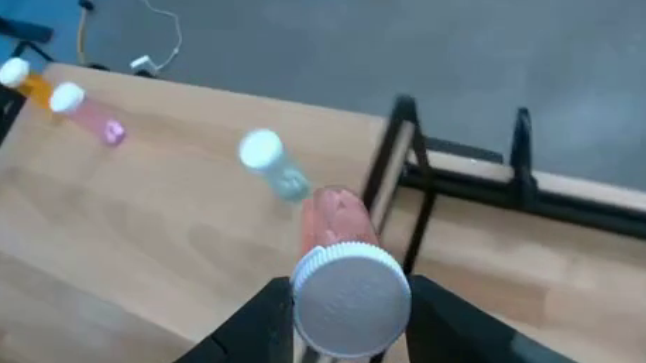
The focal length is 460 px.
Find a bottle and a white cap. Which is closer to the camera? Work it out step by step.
Bottle: at (86, 110), depth ≈ 37.4 cm
White cap: at (350, 284), depth ≈ 9.7 cm
Depths: 9.7 < 37.4
Closer to the camera: white cap
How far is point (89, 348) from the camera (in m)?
0.520
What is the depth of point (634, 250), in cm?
38.5
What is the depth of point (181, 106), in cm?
39.5
